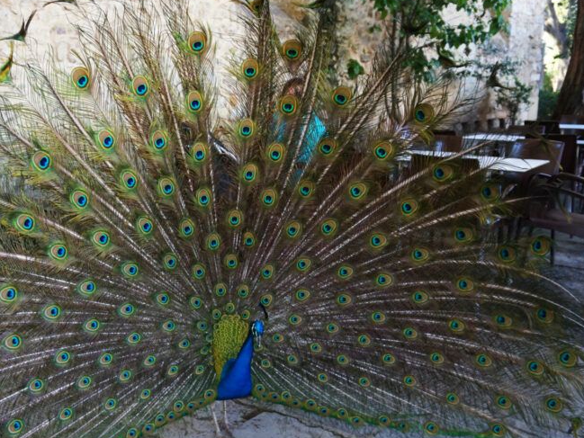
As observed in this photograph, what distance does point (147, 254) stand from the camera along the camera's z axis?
2.78 meters

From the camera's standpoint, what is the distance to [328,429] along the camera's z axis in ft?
10.5

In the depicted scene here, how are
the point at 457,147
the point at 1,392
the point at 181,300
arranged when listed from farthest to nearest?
the point at 457,147
the point at 181,300
the point at 1,392

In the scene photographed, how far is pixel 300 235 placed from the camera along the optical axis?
301cm

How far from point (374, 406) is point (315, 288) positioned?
1.78ft

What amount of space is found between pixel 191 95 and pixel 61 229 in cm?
74

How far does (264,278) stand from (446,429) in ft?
3.10

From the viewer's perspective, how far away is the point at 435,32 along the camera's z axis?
8.60m

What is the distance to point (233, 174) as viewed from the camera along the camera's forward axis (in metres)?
2.94

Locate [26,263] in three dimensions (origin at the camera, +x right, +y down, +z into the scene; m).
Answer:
(-1.00, 0.17, 2.56)

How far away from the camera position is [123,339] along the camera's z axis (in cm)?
269

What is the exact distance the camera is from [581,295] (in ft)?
17.0

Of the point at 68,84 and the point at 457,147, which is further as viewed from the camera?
the point at 457,147

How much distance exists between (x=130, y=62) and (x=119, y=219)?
64 cm

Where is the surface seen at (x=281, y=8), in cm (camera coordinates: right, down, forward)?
(-14, -258, 874)

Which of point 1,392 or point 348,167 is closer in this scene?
point 1,392

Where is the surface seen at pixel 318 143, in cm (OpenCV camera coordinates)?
(11, -32, 298)

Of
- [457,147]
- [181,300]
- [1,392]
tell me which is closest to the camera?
[1,392]

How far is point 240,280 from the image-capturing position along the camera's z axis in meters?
2.94

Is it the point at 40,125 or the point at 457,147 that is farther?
the point at 457,147

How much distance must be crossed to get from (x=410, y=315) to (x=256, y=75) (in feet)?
3.87

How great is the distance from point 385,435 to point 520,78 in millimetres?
11622

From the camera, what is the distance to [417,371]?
2891 mm
